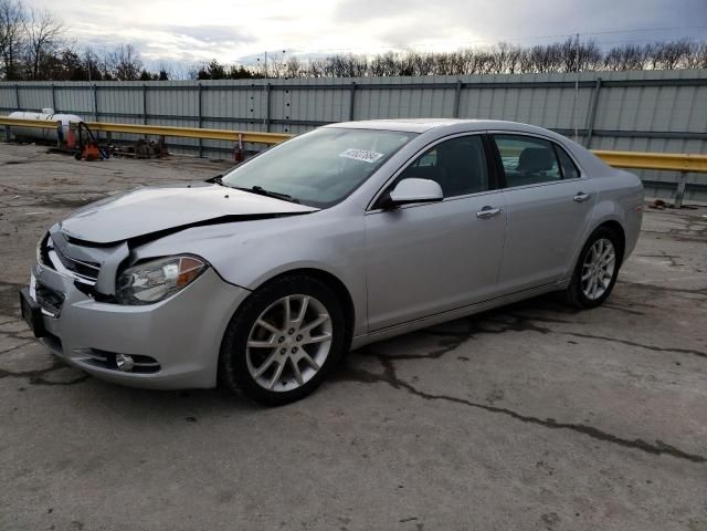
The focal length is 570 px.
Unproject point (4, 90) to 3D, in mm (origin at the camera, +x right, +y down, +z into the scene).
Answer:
(-17232, -8657, 28125)

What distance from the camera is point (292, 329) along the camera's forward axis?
9.93 ft

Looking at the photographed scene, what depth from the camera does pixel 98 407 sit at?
9.80 ft

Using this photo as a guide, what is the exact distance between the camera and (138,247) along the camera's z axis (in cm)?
276

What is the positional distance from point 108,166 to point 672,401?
14.9 meters

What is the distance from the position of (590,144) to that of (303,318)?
41.4 ft

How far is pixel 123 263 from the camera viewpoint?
2.70 m

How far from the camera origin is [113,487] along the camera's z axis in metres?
2.36

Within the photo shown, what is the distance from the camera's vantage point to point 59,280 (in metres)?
2.85

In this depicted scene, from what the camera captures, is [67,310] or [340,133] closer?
[67,310]

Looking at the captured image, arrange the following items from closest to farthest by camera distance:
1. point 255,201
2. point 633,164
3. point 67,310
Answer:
1. point 67,310
2. point 255,201
3. point 633,164

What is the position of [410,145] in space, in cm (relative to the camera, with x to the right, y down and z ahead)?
(36, -76, 362)

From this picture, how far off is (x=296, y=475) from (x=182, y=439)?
628 millimetres

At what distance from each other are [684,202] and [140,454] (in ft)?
41.5

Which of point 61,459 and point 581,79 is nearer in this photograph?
point 61,459

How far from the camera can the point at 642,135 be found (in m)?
12.9

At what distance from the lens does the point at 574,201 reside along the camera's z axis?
448cm

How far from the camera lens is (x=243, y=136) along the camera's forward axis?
55.8 ft

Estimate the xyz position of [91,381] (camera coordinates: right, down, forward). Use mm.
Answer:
(-1504, 662, 3262)

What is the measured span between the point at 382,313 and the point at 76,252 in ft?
5.61

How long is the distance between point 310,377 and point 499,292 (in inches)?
65.3

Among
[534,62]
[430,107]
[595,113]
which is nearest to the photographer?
[595,113]
